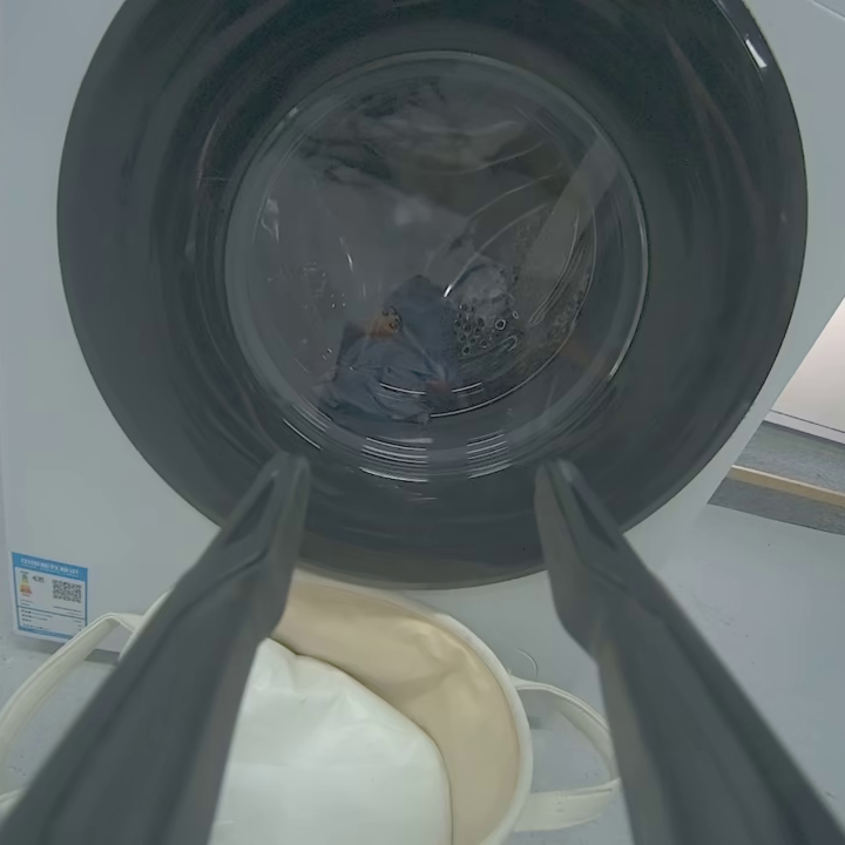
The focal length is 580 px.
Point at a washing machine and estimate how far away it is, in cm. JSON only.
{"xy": [431, 242], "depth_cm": 44.4}
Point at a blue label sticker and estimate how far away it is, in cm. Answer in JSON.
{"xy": [49, 585], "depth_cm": 54.9}
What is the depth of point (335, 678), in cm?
55.5
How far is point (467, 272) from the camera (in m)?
0.451
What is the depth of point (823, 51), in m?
0.346
